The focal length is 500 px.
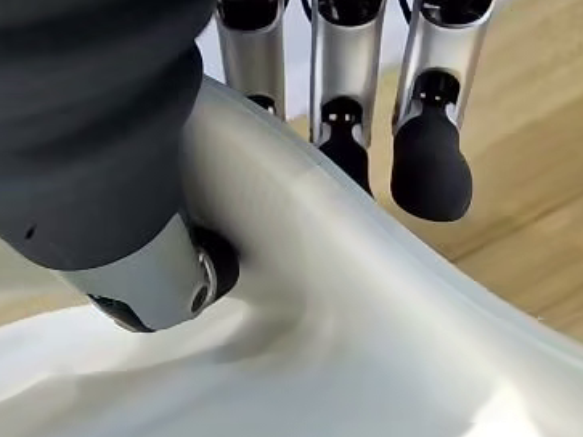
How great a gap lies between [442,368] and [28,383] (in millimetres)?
134

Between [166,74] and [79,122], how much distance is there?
0.012m

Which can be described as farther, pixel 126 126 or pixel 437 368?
pixel 437 368

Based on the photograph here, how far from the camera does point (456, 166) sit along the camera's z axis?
13.4 centimetres

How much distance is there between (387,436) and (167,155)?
0.259ft

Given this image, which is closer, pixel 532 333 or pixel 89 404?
pixel 532 333

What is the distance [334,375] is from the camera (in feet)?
0.414

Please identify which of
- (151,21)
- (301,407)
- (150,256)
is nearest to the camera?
(151,21)

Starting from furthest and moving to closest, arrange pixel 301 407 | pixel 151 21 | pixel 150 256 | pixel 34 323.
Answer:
pixel 34 323 > pixel 301 407 > pixel 150 256 > pixel 151 21

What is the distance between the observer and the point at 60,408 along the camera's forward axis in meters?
0.154

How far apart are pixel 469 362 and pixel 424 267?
0.071 feet

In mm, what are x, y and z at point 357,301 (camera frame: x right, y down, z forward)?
(14, 18, 110)

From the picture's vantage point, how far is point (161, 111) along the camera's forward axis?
0.065 metres

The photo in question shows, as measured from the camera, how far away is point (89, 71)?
53mm

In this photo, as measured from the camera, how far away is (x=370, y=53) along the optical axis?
12.9cm

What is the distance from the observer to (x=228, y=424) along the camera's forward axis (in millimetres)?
130

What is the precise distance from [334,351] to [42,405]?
0.311ft

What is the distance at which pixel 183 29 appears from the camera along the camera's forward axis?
0.193 feet

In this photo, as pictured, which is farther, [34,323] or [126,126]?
[34,323]

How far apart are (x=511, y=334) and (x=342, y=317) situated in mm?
36

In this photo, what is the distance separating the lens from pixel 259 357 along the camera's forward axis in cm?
14.0

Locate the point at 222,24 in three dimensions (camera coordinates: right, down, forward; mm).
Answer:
(-17, -48, 125)

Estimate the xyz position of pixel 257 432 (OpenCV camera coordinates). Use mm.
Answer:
(-8, 53, 125)
